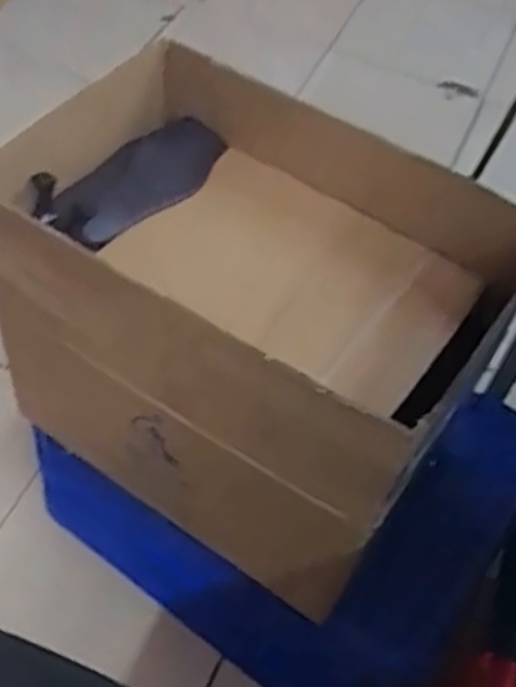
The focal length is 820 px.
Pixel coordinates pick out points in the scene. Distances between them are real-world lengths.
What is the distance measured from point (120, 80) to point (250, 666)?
2.490ft

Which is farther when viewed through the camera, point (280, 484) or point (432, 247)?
point (432, 247)

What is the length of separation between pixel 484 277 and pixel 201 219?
34.9cm

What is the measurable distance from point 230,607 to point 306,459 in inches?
19.27

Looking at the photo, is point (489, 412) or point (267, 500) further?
point (489, 412)

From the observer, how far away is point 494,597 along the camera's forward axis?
1055 millimetres

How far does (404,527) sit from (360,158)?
524 mm

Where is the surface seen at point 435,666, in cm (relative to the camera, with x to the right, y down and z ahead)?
(22.0, 40.0, 101.3)

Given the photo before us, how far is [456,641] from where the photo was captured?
1.03 meters

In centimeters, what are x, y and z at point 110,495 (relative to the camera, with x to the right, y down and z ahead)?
(-20.1, 20.7, 110.1)

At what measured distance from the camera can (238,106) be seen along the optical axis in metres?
0.89

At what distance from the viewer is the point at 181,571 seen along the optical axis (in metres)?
1.10

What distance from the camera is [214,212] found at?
0.97 m

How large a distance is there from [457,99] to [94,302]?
141.7 centimetres

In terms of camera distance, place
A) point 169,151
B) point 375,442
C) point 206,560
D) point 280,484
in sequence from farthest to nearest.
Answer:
point 206,560
point 169,151
point 280,484
point 375,442

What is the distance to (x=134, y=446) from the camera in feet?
2.76

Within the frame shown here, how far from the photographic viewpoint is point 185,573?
3.614 feet

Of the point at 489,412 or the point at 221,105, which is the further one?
the point at 489,412

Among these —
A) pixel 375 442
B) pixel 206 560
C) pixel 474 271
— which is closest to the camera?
pixel 375 442

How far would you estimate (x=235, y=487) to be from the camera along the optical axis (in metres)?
0.78

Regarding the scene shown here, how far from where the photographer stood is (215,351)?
656 mm

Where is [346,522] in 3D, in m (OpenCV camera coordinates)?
(0.076, 0.153, 0.701)

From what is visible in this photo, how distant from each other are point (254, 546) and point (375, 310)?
0.940ft
